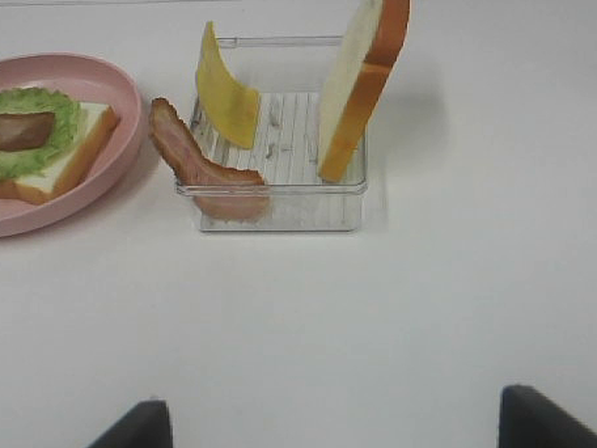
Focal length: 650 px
Suppose the picture is spun 180°: on which side of the slice at [376, 30] does the bacon at [176, 144] land, left or right?
=> Right.
Working rightmost-first in the camera view, which should be grasped before the other, the slice at [376, 30] or the bacon at [176, 144]?
=> The slice.
Cropping in from just one edge, from which edge, bottom or top, would the bacon at [176, 144] survive longer than the slice at [376, 30]?
=> Top.
